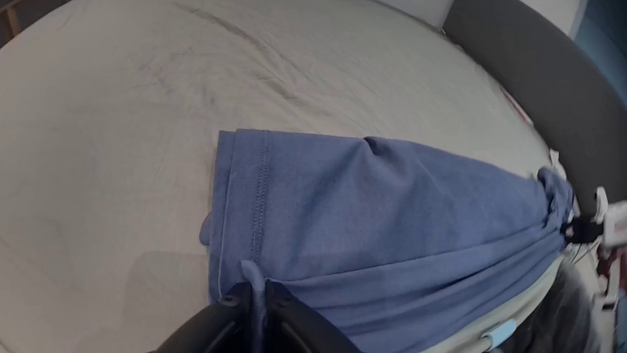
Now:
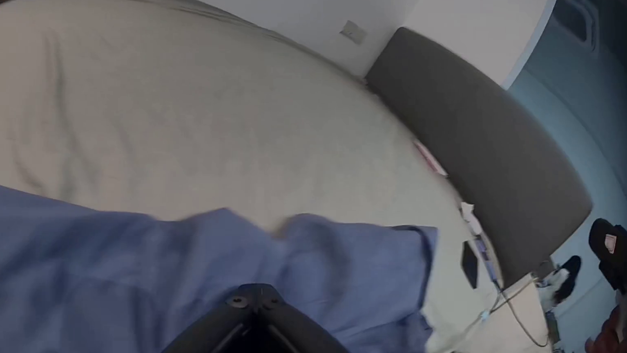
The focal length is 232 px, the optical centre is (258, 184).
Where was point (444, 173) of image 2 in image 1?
[531, 122]
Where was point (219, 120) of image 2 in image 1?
[401, 74]
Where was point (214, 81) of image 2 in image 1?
[370, 42]
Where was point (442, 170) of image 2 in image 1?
[529, 119]
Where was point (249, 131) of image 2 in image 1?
[421, 83]
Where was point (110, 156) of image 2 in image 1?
[369, 98]
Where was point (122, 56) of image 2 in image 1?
[287, 21]
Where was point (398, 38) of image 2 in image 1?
out of view
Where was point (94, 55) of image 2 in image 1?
[262, 19]
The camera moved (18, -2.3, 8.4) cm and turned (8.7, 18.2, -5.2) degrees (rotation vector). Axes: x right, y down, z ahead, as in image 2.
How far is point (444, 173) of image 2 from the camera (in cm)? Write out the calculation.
Same point in image 1: (531, 122)
Lens distortion: too large to triangulate
Depth: about 81.6 cm
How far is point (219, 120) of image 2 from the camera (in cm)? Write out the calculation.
Same point in image 1: (401, 74)
Lens distortion: too large to triangulate
Depth: about 28.7 cm
